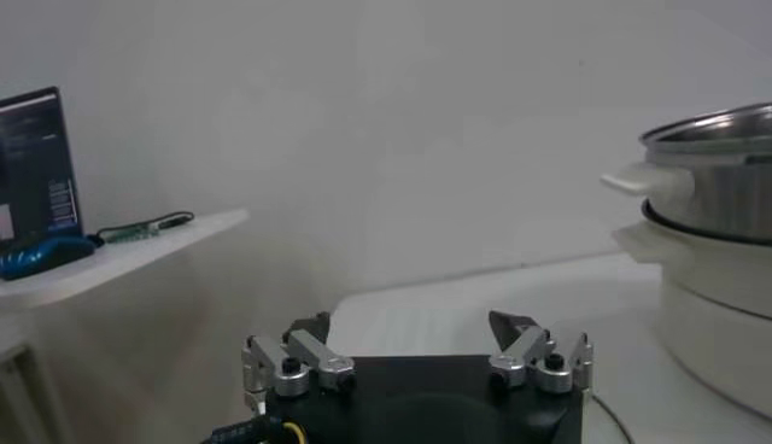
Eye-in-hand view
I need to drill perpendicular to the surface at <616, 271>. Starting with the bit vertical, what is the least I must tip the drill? 0°
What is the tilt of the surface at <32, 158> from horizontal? 77°
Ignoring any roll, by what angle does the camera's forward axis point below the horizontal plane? 12°
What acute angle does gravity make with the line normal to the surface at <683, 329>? 88°
